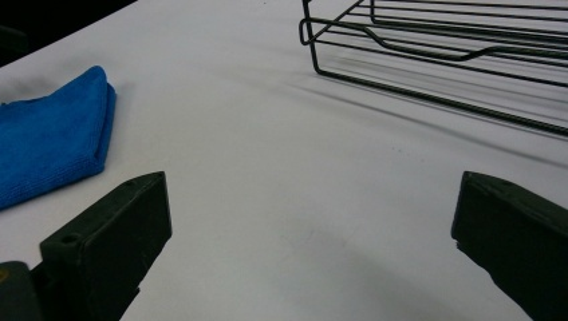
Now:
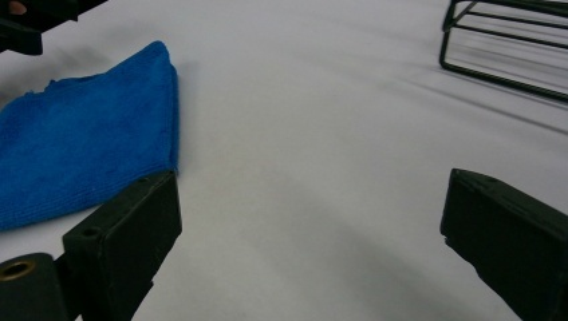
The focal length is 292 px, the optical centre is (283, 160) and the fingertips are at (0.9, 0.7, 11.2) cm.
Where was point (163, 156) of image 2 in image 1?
[87, 152]
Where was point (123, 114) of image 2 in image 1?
[63, 125]
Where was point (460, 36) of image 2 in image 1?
[334, 50]
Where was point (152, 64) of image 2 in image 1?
[91, 85]
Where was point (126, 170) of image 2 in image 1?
[57, 166]
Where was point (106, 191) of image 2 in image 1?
[39, 184]
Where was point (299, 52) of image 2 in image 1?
[214, 69]
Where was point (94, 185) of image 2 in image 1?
[28, 179]
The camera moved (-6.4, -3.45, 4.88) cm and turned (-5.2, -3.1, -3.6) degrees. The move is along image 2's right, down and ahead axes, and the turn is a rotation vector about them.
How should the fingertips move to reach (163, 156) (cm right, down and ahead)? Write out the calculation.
Match in image 1: (87, 152)
Lens distortion: small
Without the rotation = (87, 152) rotated by (5.2, 3.1, 3.6) degrees = (109, 115)
Parallax in x = 109 - 163 = -54 px
Pixels from centre = 109 - 283 = -174 px
Depth = (focal length · move right - pixels from centre · move ahead) / parallax = (292 · (-6.4) - (-174) · 4.88) / (-54) = (-1868.8 - (-849.12)) / (-54) = -1019.68 / (-54) = 18.9 cm
Right of the camera = (x - centre x) · depth / focal length = (163 - 283) · 18.9 / 292 = -7.8 cm
Down from the camera = (y - centre y) · depth / focal length = (156 - 160) · 18.9 / 292 = -0.3 cm
Offset = (right, down, depth) - fingertips = (-7.8, -0.3, 18.9) - (0.9, 0.7, 11.2) = (-8.7, -1.0, 7.7) cm
If I closed now, would that point be between the fingertips? no
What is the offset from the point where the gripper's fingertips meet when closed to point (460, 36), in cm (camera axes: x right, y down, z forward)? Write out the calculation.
Match in image 1: (334, 50)
Lens distortion: small
Without the rotation = (334, 50) rotated by (5.2, 3.1, 3.6) degrees = (361, 21)
Parallax in x = 361 - 460 = -99 px
Pixels from centre = 361 - 283 = 78 px
Depth = (focal length · move right - pixels from centre · move ahead) / parallax = (292 · (-6.4) - 78 · 4.88) / (-99) = (-1868.8 - 380.64) / (-99) = -2249.44 / (-99) = 22.7 cm
Right of the camera ≈ 13.9 cm
Down from the camera ≈ -9.7 cm
Offset = (right, down, depth) - fingertips = (13.9, -9.7, 22.7) - (0.9, 0.7, 11.2) = (13.0, -10.4, 11.5) cm
If I closed now, would that point be between the fingertips? no
